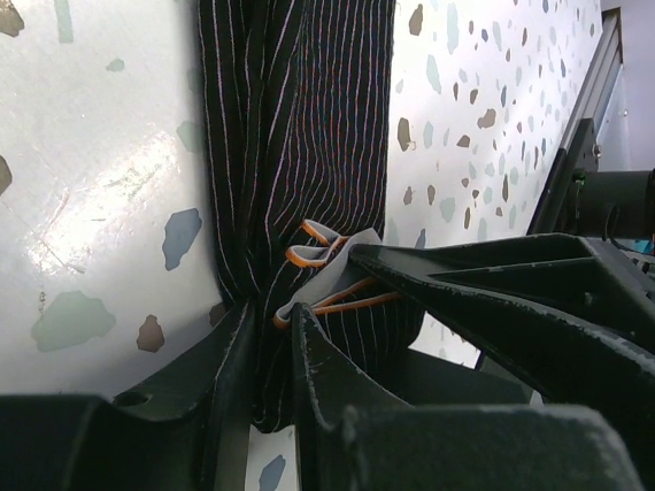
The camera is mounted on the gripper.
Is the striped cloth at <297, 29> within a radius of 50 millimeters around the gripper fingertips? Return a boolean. false
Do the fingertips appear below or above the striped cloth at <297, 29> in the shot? below
